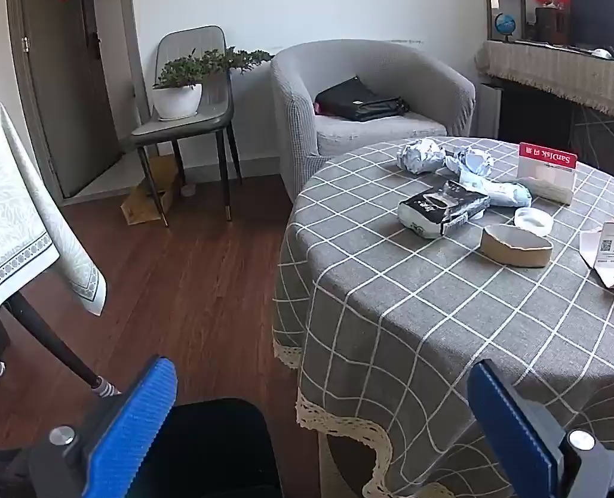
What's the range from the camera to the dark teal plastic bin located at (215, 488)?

0.58 m

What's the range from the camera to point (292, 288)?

0.39 m

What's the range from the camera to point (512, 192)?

0.33 m

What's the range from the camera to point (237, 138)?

1.79 m

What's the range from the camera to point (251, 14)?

1.48 m

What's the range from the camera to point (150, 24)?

1.47 m

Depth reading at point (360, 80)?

1.54 m

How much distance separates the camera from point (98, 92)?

2.33 m

